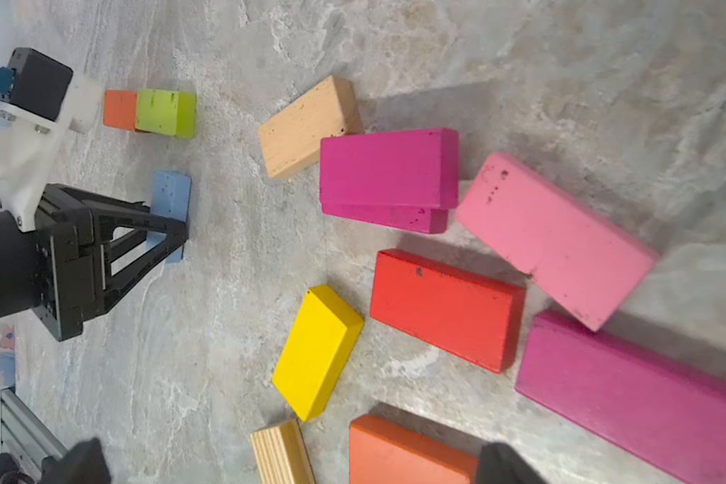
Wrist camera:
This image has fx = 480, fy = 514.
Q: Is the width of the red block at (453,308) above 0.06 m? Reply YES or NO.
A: NO
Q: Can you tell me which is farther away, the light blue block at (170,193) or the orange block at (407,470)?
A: the light blue block
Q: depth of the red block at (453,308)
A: approximately 0.191 m
